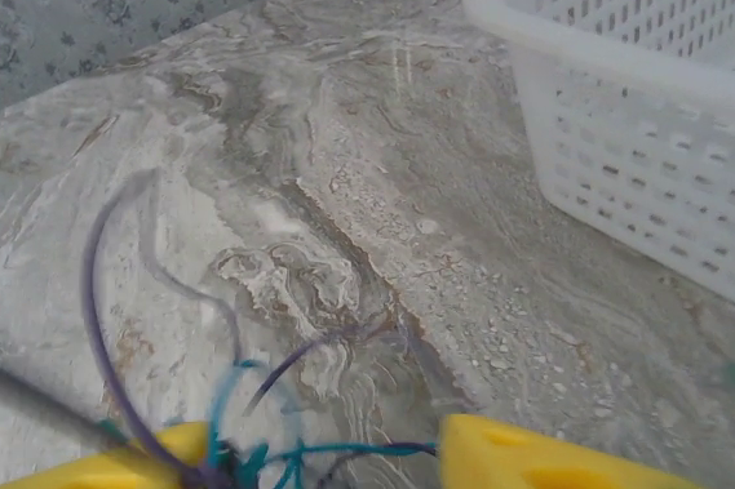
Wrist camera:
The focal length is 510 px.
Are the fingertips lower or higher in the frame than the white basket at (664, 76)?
Lower
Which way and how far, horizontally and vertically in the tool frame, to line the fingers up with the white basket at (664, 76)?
89 mm to the right; 58 mm up
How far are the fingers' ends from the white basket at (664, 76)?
About 126 mm
